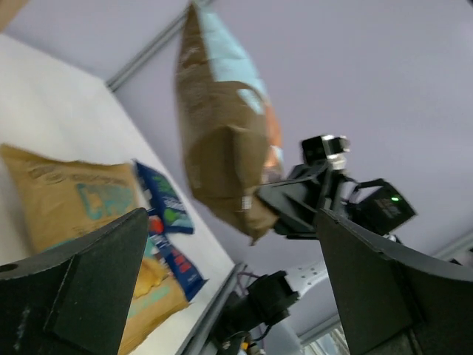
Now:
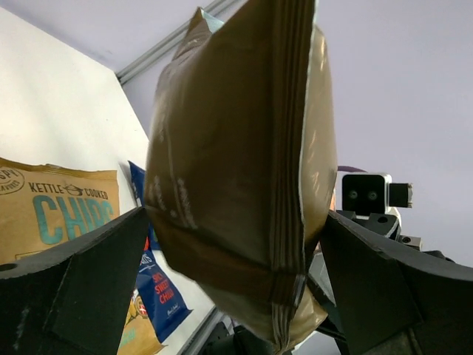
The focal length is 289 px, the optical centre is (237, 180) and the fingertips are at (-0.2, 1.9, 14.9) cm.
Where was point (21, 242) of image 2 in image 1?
[74, 218]
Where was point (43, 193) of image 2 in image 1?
[80, 182]
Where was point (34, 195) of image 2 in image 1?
[74, 184]
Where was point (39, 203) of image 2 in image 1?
[79, 189]
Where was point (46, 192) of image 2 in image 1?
[82, 181]
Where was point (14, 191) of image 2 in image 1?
[59, 181]
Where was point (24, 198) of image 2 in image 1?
[68, 186]
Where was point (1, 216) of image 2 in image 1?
[55, 200]
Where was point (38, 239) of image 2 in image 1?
[86, 216]
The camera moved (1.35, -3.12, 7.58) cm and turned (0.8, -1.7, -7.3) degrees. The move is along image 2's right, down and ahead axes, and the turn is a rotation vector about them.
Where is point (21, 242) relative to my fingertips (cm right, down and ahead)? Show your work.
Same point in image 1: (74, 218)
Lens distortion: small
With the camera's turn undone = (74, 218) rotated by (-0.8, 1.7, 7.3) degrees = (81, 201)
Parallax in x = 81 - 21 = 60 px
Pixels from centre = 81 - 237 = -156 px
Depth = (focal length * move right - pixels from centre * move ahead) / parallax = (289 * 1.35 - (-156) * 7.58) / 60 = (390.15 - (-1182.48)) / 60 = 1572.63 / 60 = 26.2 cm
Right of the camera ~ -19.9 cm
Down from the camera ~ 5.7 cm
From the fingertips = (right, down, depth) - fingertips = (-19.9, 5.7, 26.2) - (-0.2, 1.9, 14.9) = (-19.7, 3.8, 11.3) cm
Is that point where the fingertips would close? no
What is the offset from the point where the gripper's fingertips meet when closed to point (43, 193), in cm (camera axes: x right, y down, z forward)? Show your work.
Same point in image 1: (80, 182)
Lens distortion: small
With the camera's turn undone = (80, 182) rotated by (-0.8, 1.7, 7.3) degrees = (92, 167)
Parallax in x = 92 - 43 = 49 px
Pixels from centre = 92 - 237 = -145 px
Depth = (focal length * move right - pixels from centre * move ahead) / parallax = (289 * 1.35 - (-145) * 7.58) / 49 = (390.15 - (-1099.1)) / 49 = 1489.25 / 49 = 30.4 cm
Right of the camera ~ -20.7 cm
Down from the camera ~ 1.4 cm
From the fingertips = (right, down, depth) - fingertips = (-20.7, 1.4, 30.4) - (-0.2, 1.9, 14.9) = (-20.5, -0.5, 15.5) cm
Is that point where the fingertips would close? no
